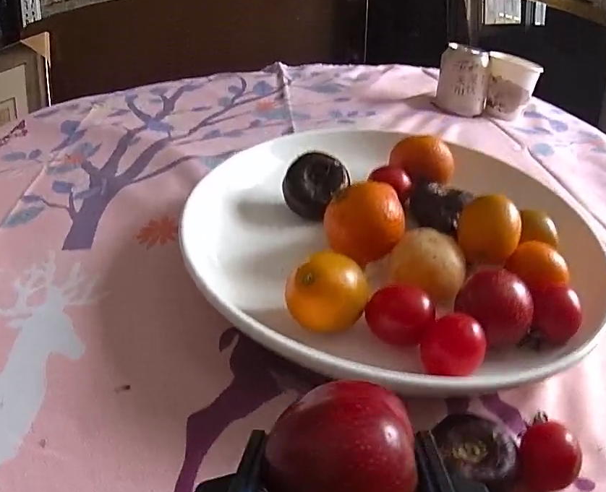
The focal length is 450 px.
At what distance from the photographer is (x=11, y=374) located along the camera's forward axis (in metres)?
0.189

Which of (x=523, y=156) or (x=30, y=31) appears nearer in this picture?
(x=523, y=156)

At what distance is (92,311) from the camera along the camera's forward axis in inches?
9.05

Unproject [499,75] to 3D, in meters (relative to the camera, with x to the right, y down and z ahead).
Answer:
(0.247, -0.235, 0.516)

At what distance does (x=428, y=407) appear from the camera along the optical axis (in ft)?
0.588

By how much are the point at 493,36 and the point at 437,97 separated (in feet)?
2.914

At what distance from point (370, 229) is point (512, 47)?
52.53 inches

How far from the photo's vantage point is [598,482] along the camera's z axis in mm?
143

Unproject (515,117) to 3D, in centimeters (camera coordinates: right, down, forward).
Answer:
(27.9, -18.6, 53.8)

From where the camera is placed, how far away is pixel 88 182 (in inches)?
14.45

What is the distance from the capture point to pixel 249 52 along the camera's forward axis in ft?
3.807

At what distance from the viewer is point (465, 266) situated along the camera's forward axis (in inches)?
8.73

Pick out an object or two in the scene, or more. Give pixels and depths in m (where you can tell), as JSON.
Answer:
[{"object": "white plate", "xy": [231, 249], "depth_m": 0.250}, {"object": "cherry tomato", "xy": [550, 456], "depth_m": 0.136}, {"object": "drink can", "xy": [462, 79], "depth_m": 0.515}, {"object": "dark red plum", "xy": [343, 473], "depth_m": 0.085}, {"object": "water chestnut", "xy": [473, 455]}, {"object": "paper cup", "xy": [513, 84], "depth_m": 0.513}]

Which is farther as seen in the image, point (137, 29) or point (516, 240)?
point (137, 29)

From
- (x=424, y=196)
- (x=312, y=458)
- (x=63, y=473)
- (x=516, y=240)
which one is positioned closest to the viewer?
(x=312, y=458)

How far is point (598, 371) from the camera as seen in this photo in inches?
7.78

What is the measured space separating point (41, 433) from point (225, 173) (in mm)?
193

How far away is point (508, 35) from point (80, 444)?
1.490 m
